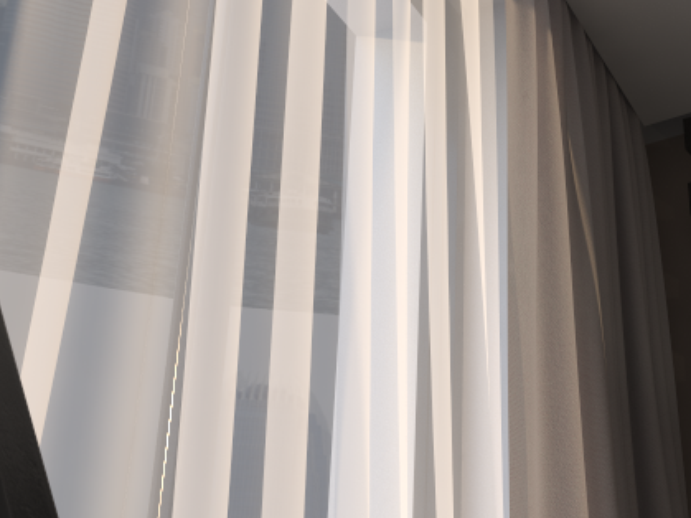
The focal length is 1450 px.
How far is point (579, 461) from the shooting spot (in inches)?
109

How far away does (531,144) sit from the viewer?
9.72ft

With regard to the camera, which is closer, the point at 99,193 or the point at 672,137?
the point at 99,193

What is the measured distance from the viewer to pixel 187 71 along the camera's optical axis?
1902 millimetres

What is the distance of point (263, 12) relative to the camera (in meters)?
2.12

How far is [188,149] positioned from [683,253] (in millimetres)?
2207

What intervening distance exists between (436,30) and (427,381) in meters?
0.66

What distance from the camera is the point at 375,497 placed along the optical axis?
7.18 ft

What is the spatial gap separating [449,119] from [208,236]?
994 millimetres

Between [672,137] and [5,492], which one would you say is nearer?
[5,492]

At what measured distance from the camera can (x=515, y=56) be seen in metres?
3.05

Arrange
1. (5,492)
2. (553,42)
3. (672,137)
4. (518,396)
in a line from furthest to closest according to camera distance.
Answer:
1. (672,137)
2. (553,42)
3. (518,396)
4. (5,492)

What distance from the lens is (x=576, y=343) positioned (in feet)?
9.70

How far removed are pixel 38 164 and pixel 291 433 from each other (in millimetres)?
500

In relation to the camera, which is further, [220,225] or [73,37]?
[220,225]

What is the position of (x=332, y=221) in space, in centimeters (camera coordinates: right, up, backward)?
(-2, 5, -218)

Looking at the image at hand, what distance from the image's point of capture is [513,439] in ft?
8.73

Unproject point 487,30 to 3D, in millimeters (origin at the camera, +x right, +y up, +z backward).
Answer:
(284, 467, -2973)

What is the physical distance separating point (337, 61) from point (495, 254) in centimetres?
68

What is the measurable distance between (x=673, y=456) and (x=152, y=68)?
2.01 meters

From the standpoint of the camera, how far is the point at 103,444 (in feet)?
5.28

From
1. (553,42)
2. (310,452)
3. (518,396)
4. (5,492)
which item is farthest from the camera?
(553,42)

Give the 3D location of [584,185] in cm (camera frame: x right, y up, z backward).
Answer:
(51, 16, -316)
